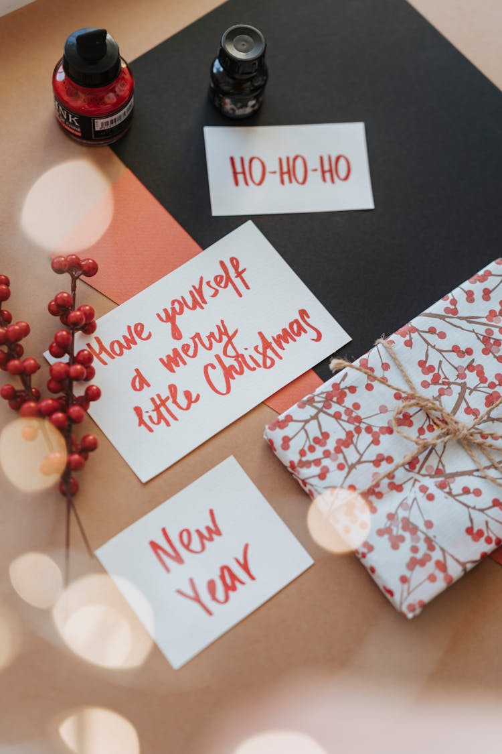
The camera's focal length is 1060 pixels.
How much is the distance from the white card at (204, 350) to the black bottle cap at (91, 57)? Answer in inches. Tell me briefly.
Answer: About 6.9 inches.
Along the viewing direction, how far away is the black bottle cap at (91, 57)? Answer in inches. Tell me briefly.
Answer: Roughly 23.1 inches.
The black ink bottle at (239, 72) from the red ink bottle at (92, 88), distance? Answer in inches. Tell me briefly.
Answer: About 3.4 inches.
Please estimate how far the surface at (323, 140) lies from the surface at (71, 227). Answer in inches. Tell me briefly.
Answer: Approximately 6.5 inches.
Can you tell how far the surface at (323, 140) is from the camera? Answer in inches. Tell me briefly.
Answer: Its depth is about 25.8 inches.
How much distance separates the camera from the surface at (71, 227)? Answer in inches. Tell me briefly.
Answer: It's 24.6 inches away.
